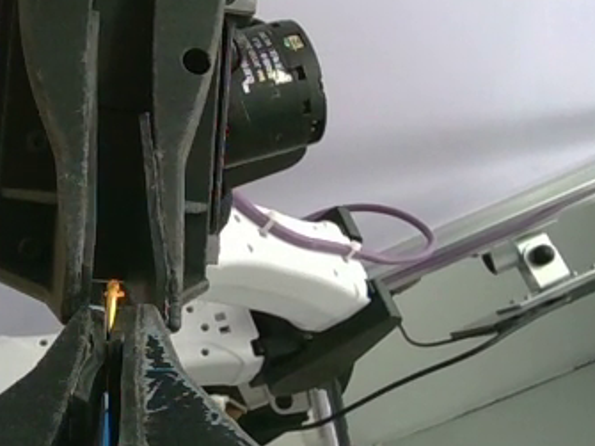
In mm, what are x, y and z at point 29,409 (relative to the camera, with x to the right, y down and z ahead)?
(-32, 22, 88)

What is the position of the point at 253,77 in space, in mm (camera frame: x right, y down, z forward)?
(-18, -57, 301)

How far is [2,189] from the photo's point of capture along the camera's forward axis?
204mm

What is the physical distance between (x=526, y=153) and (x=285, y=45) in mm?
608

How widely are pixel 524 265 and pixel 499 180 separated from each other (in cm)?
9.7

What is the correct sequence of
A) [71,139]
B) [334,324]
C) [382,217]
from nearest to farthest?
1. [71,139]
2. [334,324]
3. [382,217]

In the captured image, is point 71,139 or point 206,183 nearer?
point 71,139

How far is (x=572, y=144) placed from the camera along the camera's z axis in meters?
0.878

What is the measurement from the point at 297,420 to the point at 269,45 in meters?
0.412

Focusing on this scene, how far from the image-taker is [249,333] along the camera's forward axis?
550 mm

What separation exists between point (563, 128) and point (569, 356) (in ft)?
9.398

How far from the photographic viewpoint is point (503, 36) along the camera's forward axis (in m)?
0.787

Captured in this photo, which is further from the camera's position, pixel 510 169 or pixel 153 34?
pixel 510 169

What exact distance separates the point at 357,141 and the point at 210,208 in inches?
23.36

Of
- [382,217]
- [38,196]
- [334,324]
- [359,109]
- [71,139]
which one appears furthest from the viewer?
[382,217]

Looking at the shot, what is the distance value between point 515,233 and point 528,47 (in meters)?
0.207

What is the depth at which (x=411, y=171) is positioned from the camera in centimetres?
84.3

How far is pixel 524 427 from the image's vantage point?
337.4 centimetres

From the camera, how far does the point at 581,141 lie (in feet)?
2.877

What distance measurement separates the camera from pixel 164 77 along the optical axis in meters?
0.193

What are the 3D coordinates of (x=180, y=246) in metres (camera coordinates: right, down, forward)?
(-0.025, 0.005, 0.158)

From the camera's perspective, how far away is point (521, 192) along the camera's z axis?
89.2 centimetres

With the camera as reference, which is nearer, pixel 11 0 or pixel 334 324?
pixel 11 0
